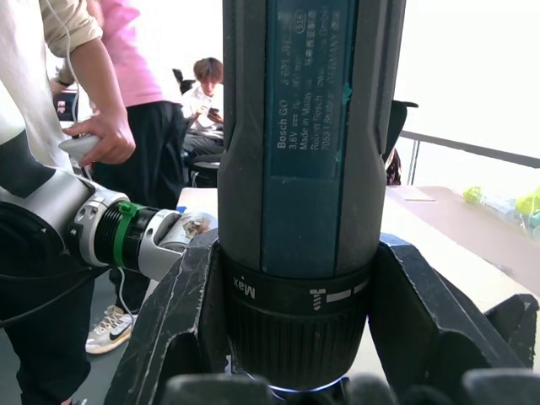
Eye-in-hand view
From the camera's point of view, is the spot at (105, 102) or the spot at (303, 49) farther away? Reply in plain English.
The more distant is the spot at (105, 102).
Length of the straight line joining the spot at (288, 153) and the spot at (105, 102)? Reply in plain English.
Close to 73.1 cm.
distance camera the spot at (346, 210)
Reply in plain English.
About 6.6 cm.
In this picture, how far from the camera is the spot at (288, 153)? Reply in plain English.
The spot at (288, 153) sits about 6.2 cm away.
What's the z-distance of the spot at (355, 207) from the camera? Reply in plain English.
The depth is 6.7 cm.
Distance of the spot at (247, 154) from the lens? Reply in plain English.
It's 6.5 cm away.
